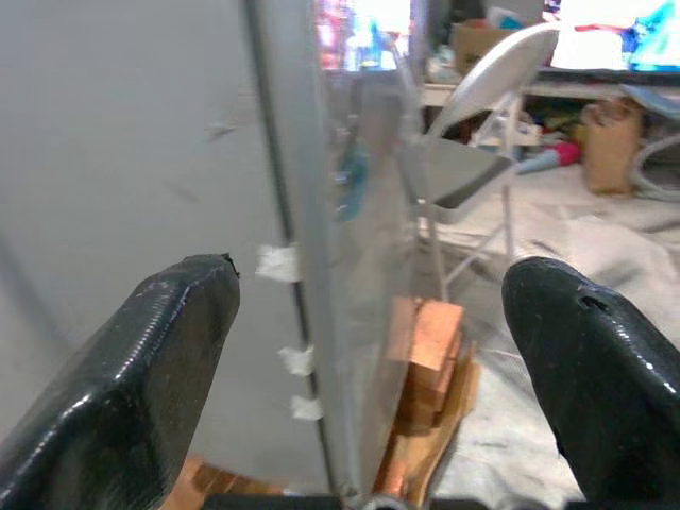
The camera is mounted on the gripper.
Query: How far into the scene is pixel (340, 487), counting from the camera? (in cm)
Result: 61.1cm
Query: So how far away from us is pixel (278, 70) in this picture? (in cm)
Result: 28.7cm
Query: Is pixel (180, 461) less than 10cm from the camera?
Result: yep
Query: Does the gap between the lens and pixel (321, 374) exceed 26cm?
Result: yep
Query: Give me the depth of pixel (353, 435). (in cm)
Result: 52.8cm
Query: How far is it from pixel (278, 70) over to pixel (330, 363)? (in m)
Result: 0.285m
